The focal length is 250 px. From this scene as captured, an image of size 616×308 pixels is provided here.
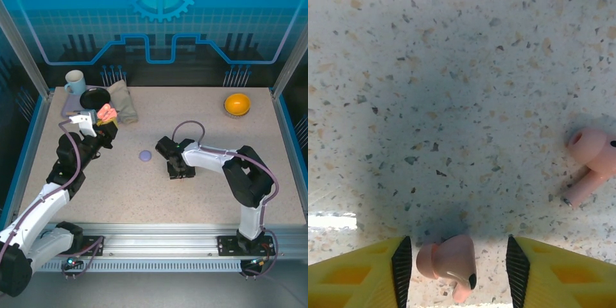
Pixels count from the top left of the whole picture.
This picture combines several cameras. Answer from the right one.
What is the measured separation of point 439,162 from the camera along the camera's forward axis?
0.301 feet

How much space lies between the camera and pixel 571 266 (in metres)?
0.07

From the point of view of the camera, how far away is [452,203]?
9.7cm

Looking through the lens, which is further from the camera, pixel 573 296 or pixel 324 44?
pixel 324 44

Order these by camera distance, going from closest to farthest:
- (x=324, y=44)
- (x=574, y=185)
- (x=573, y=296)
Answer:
1. (x=573, y=296)
2. (x=324, y=44)
3. (x=574, y=185)

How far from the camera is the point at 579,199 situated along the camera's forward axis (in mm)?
96

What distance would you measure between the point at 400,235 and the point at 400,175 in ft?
0.08

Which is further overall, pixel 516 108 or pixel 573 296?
pixel 516 108

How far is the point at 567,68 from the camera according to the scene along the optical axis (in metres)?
0.09

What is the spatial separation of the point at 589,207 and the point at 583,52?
0.199 feet

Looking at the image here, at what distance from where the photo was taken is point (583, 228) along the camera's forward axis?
0.351 ft

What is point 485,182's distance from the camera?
0.10 metres

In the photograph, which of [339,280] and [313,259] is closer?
[339,280]

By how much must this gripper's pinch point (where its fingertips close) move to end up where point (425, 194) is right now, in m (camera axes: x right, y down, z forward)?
(-0.013, -0.020, 0.002)

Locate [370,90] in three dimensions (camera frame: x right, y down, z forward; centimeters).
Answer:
(-3.0, -2.1, 8.3)

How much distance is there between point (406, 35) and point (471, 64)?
0.02 metres

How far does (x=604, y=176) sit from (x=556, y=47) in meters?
0.05

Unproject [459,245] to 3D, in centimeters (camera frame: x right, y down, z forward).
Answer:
(-0.1, 3.4, 9.3)

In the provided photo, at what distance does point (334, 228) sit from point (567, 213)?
0.303ft

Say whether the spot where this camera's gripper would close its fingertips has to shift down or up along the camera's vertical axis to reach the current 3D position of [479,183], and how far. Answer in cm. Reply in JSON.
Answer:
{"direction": "up", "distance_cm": 2.4}

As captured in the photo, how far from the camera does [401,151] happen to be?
8.9 centimetres

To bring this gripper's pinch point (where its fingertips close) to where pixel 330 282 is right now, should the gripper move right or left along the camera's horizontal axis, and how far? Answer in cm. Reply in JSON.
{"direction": "left", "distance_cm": 3.3}

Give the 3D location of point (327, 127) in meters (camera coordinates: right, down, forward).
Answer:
(-0.046, -0.009, 0.084)

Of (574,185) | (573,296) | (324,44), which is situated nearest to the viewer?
(573,296)

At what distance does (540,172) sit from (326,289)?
7.8 cm

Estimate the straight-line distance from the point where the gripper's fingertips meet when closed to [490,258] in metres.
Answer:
0.02

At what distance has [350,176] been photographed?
0.291ft
